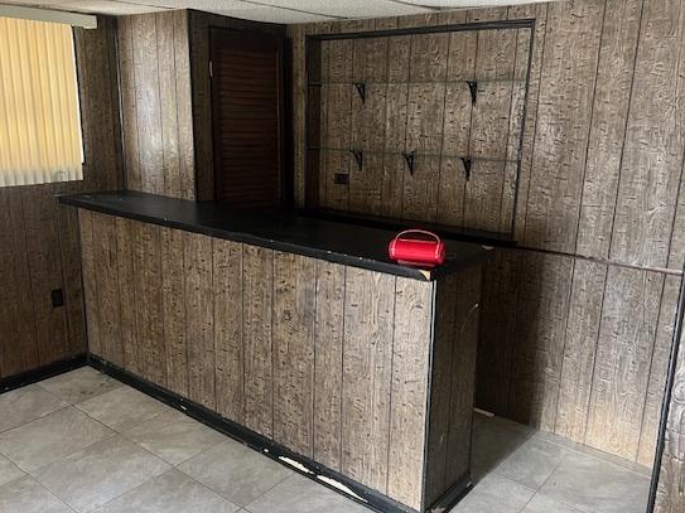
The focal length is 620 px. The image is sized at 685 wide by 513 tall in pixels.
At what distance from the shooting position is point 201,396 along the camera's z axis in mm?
3235

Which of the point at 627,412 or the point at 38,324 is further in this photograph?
the point at 38,324

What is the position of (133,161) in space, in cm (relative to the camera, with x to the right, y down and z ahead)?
(-129, -58, 381)

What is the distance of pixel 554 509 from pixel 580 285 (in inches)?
40.6

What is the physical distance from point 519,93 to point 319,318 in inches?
60.3

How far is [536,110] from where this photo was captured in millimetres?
2985

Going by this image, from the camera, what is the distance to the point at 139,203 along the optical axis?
346cm

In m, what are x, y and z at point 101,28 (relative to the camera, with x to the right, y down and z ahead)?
(-1.40, -1.33, 3.60)

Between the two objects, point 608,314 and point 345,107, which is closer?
point 608,314

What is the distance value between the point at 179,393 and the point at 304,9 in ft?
6.93

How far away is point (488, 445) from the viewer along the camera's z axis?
312 centimetres

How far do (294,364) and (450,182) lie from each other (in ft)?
4.49

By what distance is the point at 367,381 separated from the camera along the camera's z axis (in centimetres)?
253

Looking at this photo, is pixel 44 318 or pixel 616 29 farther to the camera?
pixel 44 318

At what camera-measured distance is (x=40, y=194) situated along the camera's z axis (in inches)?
139

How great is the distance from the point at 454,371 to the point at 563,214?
103 centimetres

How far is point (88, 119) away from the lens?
3.63m

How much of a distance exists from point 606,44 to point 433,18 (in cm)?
90

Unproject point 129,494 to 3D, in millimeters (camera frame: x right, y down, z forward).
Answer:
(-918, 1027, 2656)

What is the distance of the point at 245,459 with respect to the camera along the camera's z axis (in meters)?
2.94

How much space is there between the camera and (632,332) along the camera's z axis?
114 inches
